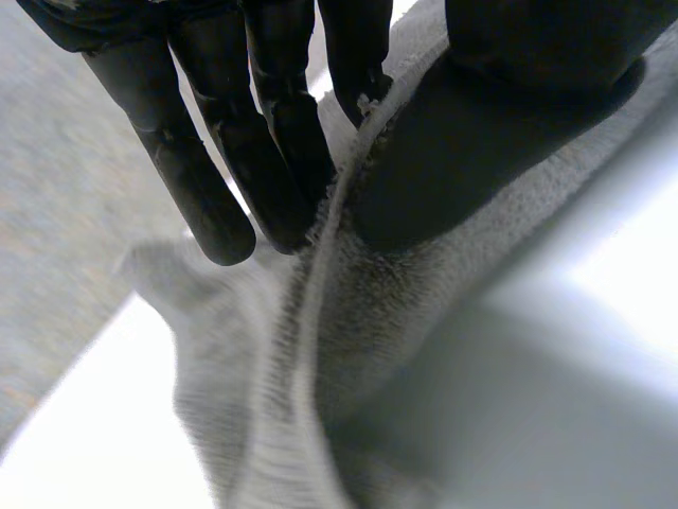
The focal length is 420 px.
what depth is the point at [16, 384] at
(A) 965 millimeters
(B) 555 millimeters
B
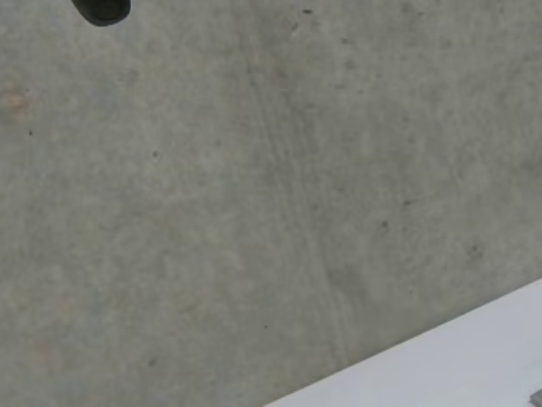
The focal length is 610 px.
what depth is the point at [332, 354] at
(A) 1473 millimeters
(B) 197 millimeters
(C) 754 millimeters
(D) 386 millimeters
C
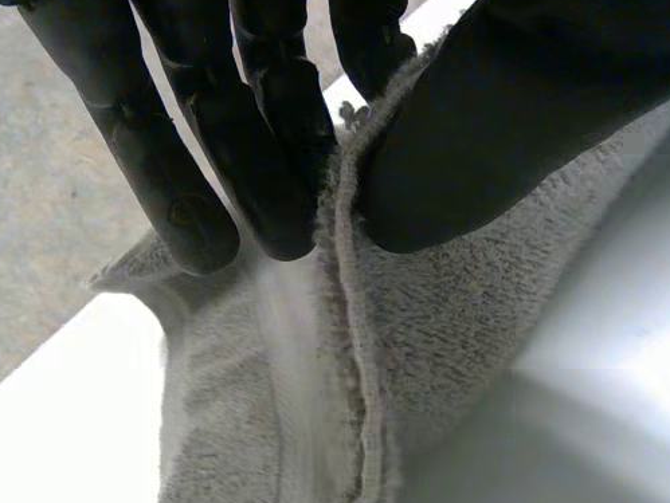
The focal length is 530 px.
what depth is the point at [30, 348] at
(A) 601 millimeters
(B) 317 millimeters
A
